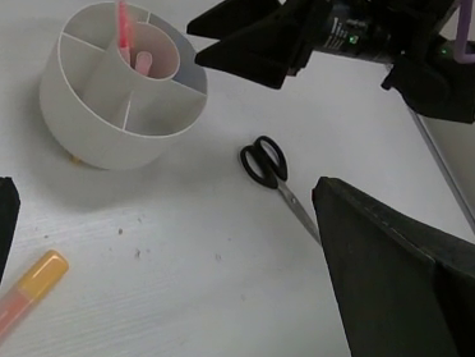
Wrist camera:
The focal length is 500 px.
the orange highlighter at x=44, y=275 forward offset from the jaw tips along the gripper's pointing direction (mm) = 84
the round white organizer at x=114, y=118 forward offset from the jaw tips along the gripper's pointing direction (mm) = 209
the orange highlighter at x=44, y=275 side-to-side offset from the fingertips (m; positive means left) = 0.108
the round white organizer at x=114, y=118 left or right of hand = left
